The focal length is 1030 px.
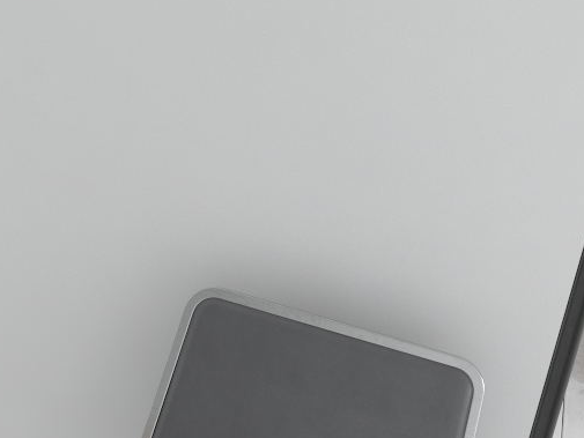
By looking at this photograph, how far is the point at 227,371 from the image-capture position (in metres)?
1.39

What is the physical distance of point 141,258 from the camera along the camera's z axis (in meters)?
1.55

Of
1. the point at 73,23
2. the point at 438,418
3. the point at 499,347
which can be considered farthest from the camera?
the point at 73,23

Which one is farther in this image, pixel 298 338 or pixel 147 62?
pixel 147 62

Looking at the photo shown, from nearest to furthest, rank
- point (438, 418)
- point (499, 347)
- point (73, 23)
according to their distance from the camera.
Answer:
point (438, 418), point (499, 347), point (73, 23)

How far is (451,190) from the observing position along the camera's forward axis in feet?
4.60

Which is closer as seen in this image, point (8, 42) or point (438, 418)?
point (438, 418)

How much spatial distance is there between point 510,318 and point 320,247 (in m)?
0.29

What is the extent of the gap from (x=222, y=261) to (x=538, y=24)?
56 centimetres

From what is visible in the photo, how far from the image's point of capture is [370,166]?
4.69 ft

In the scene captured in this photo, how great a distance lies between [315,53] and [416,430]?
53 centimetres

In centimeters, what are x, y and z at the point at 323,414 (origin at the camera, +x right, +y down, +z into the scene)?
(4, 26, 135)

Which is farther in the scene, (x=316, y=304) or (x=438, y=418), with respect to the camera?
(x=316, y=304)

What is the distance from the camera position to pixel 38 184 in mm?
1578

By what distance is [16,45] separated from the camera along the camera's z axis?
1.55 meters

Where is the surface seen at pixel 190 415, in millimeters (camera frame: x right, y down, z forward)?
(-137, 266, 1393)

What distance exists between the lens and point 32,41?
1.54 m

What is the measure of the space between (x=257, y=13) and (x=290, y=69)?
0.30 ft

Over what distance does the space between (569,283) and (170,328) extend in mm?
592

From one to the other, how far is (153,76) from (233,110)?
13 centimetres

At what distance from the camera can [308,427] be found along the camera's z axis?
4.45 ft

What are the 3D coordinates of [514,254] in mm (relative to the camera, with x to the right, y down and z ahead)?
(305, 49, 1393)

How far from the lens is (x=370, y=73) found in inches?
55.5
